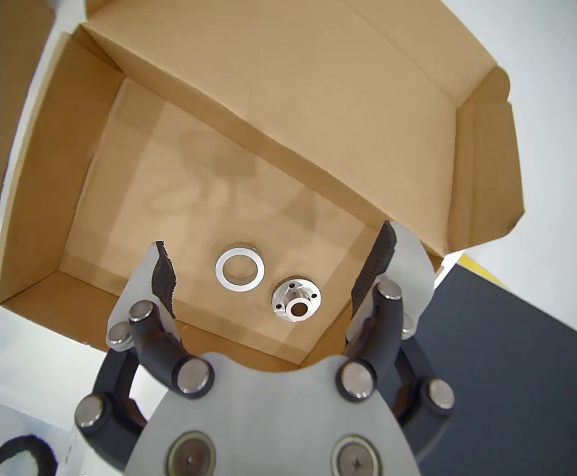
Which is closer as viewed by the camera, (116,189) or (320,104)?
(320,104)

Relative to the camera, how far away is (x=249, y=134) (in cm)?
15.9

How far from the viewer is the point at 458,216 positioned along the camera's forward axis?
19.0 cm

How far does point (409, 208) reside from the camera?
17.4cm

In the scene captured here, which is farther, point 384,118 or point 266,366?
point 266,366

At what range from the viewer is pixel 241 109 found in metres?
0.135

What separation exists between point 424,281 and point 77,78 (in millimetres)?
233

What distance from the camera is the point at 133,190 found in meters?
0.203

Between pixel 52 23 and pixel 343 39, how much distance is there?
0.821ft

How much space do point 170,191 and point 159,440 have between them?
19.6cm

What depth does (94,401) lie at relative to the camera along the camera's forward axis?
2.45 inches

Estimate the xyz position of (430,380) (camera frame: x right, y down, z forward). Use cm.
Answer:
(5.2, 5.0, 6.8)

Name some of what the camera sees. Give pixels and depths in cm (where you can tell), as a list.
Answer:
- metal ring (220, 270)
- flanged hub (289, 294): 23.8 cm

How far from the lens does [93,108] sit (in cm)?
16.2

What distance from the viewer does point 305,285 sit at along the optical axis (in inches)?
9.50

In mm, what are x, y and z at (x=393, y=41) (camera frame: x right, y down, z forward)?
(128, -205, 215)

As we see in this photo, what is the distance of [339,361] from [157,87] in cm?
21.0

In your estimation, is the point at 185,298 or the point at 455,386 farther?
the point at 455,386
